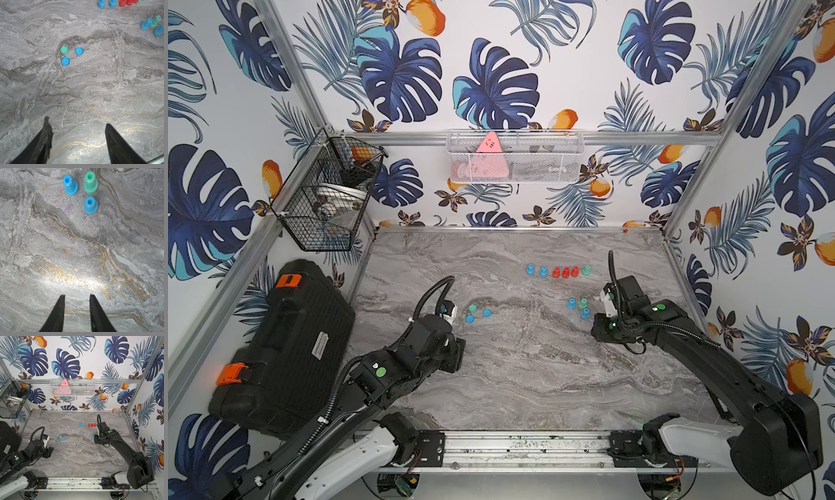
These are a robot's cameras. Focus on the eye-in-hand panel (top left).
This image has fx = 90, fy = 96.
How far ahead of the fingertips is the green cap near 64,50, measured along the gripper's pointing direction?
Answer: 250 mm
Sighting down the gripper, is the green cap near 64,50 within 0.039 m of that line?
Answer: no
